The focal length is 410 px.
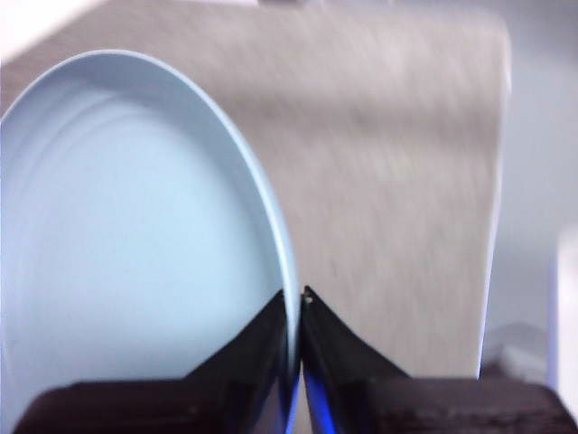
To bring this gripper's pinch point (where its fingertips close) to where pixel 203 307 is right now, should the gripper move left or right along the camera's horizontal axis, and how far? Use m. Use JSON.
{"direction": "left", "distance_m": 0.037}

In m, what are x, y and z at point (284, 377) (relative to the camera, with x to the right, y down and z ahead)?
(-0.003, 0.042, 0.108)

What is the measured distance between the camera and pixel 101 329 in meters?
0.184

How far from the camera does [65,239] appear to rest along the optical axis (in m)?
0.195

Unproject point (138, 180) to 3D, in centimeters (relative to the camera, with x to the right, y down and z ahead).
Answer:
(-6.8, -1.6, 17.8)

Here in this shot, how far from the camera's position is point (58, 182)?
0.195m

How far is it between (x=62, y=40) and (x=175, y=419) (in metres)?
0.861

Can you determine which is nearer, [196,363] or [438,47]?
[196,363]

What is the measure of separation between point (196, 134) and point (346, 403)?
0.412ft

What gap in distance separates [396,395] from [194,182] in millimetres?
131

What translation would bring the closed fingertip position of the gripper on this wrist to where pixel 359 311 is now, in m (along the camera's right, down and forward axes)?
(0.052, 0.048, 0.216)

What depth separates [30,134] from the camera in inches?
7.51

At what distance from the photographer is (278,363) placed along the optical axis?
9.9 cm

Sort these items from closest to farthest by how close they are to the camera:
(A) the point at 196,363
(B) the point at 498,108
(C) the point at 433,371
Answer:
(A) the point at 196,363
(C) the point at 433,371
(B) the point at 498,108

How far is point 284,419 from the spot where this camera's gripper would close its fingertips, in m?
0.028

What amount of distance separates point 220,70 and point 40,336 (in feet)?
1.676

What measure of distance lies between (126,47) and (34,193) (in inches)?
23.32

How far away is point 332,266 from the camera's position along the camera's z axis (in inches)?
14.60

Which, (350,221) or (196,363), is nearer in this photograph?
(196,363)

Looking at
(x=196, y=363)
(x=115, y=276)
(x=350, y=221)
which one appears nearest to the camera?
(x=196, y=363)

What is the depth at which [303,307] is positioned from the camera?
0.375ft

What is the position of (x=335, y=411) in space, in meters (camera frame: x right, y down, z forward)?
(0.007, 0.036, 0.076)

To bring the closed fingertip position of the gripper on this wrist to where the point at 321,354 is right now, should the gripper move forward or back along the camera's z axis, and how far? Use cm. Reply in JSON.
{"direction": "back", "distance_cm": 3.5}

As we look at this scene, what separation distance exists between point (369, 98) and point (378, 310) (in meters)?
0.313

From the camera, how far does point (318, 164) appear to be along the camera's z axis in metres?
0.466

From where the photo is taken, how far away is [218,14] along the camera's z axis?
0.752 m
